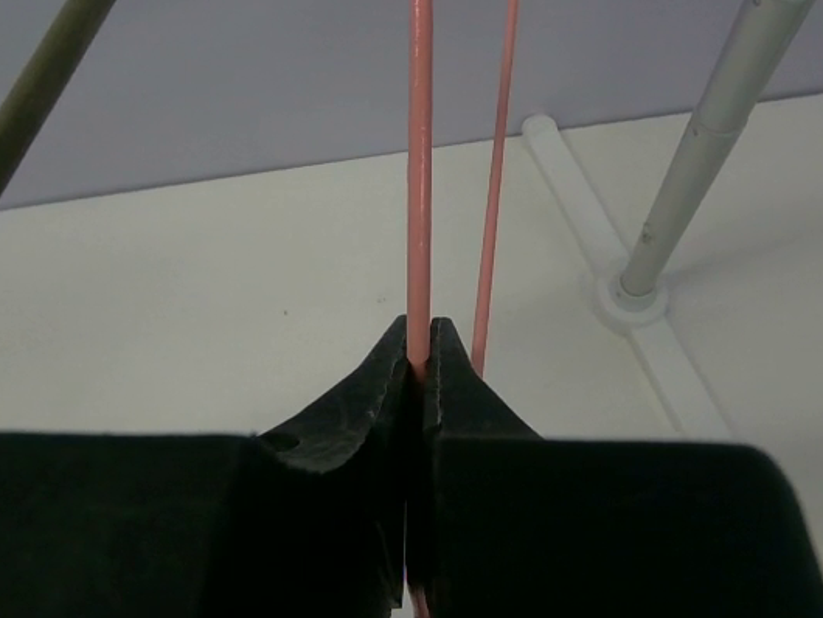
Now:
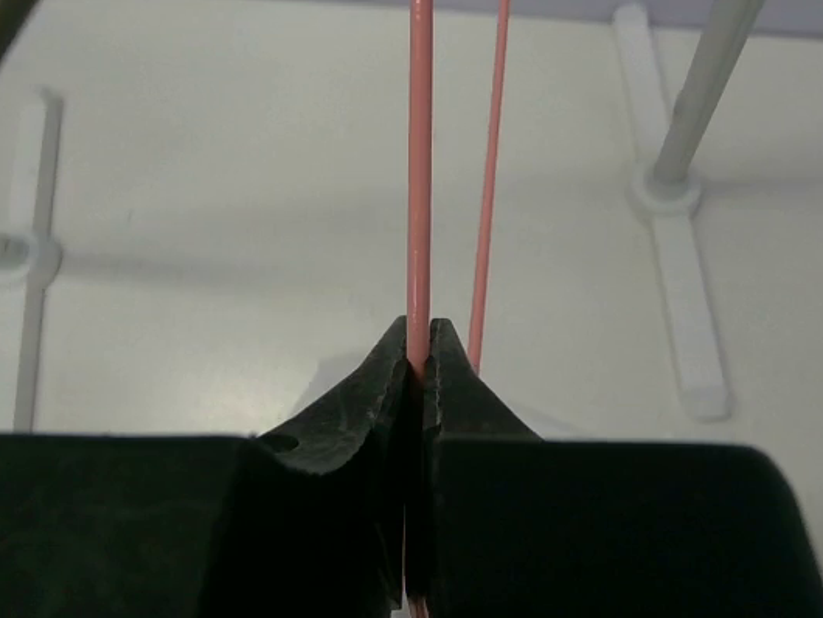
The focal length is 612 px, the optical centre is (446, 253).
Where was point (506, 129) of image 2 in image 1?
[452, 271]
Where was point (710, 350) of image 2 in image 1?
hidden
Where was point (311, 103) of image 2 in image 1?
[231, 295]
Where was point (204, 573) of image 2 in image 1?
on the gripper
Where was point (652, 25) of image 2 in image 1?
[562, 130]
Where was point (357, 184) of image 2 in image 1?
[310, 374]
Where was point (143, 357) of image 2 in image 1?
out of view
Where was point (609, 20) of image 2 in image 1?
[519, 133]
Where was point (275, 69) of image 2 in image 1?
[179, 265]
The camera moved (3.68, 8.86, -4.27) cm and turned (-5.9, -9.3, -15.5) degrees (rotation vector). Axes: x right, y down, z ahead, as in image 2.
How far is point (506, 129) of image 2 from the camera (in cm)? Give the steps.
Same point in image 1: (452, 271)
Lens distortion: small
Corrected for the turn = (452, 271) rotated by (5.9, 9.3, 15.5) degrees = (555, 223)
Shift in y = 223 - 129 = 94 px
Pixels from centre = 223 - 253 = -30 px
Depth = (focal length · move down - pixels from centre · move ahead) / shift = (612 · 8.86 - (-30) · (-4.27)) / 94 = (5422.32 - 128.1) / 94 = 5294.22 / 94 = 56.3 cm
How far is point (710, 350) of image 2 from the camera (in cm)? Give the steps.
Same point in image 1: hidden, so can't triangulate
Estimated depth ≈ 45.7 cm
